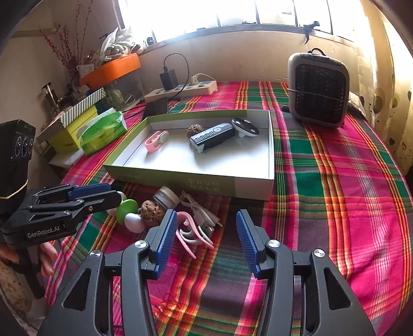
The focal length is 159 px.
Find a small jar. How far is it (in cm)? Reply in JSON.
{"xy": [166, 195], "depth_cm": 16.4}
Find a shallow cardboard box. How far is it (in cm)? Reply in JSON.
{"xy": [253, 185], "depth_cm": 14.8}
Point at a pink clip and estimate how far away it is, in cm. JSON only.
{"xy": [154, 141], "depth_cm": 25.8}
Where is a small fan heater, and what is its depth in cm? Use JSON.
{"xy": [318, 90], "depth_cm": 18.7}
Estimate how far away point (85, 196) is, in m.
0.125
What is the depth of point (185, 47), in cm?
46.7
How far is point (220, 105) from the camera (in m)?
0.344
